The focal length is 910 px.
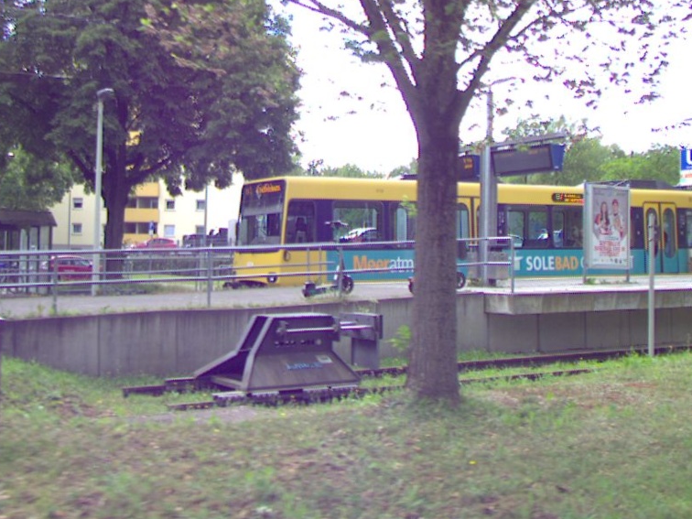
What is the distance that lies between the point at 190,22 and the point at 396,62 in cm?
186

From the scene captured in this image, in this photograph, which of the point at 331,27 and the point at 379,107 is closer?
the point at 331,27

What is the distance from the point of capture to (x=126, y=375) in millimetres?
12181

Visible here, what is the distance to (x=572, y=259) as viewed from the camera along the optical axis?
26.3m

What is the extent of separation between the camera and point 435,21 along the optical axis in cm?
600

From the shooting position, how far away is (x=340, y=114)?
7.62 m

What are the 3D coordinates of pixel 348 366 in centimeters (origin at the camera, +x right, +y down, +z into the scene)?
(-1, 152, 1360)

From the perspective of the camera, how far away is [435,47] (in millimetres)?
6257

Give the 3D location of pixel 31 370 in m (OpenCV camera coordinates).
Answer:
(-3.78, 1.30, 10.57)

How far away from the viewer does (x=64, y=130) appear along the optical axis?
2567cm

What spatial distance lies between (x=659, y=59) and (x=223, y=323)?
7.56m

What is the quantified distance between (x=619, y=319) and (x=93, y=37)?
637 inches

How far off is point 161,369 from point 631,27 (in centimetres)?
860

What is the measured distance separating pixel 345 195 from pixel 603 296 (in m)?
7.05

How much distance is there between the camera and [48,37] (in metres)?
26.1

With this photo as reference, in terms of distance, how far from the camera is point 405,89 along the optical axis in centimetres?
678

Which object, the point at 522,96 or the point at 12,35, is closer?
the point at 522,96

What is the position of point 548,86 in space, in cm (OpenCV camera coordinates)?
(164, -139, 783)

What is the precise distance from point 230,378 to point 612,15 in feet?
21.9

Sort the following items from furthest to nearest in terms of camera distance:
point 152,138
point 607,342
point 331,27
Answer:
1. point 152,138
2. point 607,342
3. point 331,27

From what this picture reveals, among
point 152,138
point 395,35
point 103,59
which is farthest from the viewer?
point 152,138

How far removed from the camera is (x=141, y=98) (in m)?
27.5

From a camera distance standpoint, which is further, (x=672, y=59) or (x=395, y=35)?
(x=672, y=59)
